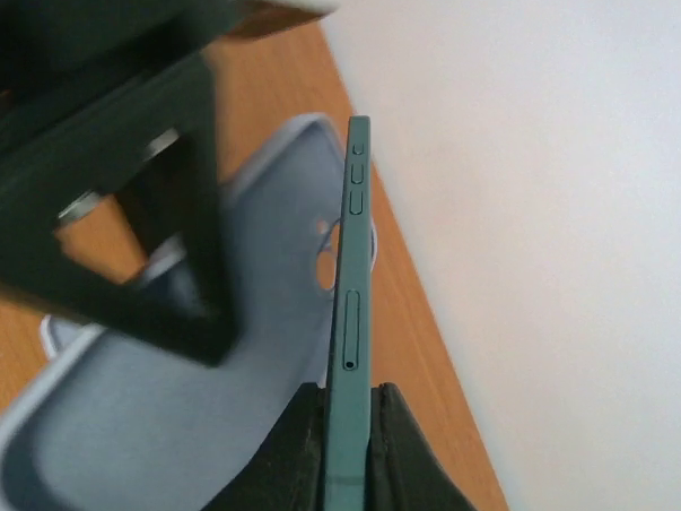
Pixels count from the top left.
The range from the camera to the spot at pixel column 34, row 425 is 90 millimeters.
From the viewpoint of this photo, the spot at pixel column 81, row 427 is 98 millimeters away.
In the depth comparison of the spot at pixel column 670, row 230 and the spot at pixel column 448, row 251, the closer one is the spot at pixel column 670, row 230.
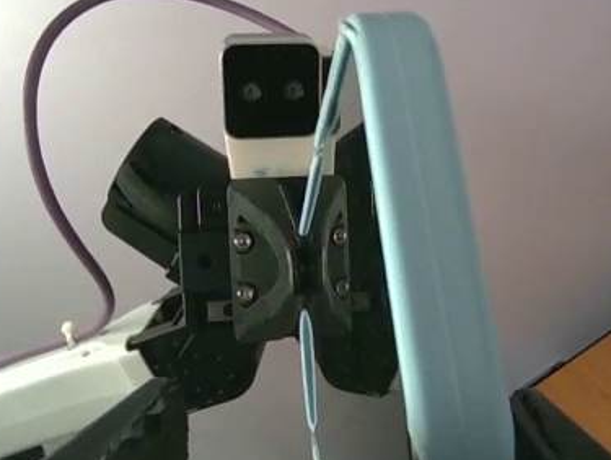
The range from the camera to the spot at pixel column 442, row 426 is 73 millimeters.
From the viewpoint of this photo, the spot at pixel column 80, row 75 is 689 millimeters away.
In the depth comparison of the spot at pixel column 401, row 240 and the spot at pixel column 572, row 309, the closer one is the spot at pixel column 401, row 240.
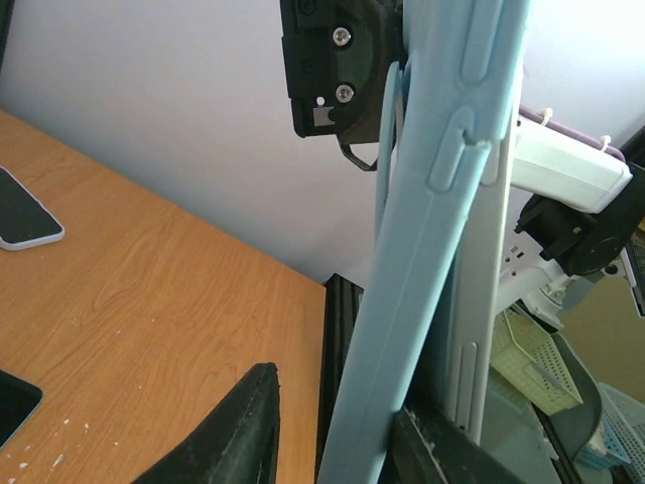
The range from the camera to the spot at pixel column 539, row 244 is 435 millimeters.
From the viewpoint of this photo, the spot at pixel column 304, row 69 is 174 millimeters away.
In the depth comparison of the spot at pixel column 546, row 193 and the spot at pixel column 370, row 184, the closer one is the spot at pixel column 546, row 193.
